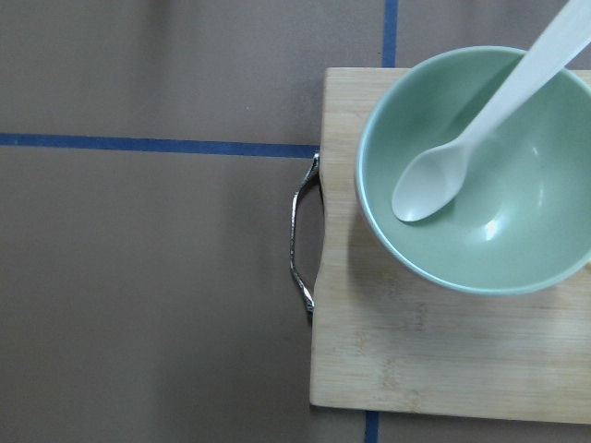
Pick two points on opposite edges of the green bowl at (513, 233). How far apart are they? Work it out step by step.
Real size ≈ 13.5 cm
Edges: (473, 47), (473, 293)
Size in the image = 293 - 47 = 246 px
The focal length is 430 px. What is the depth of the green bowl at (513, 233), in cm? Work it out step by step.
Depth = focal length · real size / size in the image = 430 · 13.5 / 246 = 23.6 cm
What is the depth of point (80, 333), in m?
0.319
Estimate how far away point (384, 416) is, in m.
0.297
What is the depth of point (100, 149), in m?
0.336
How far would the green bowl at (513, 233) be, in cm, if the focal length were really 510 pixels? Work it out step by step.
Depth = focal length · real size / size in the image = 510 · 13.5 / 246 = 28.0 cm
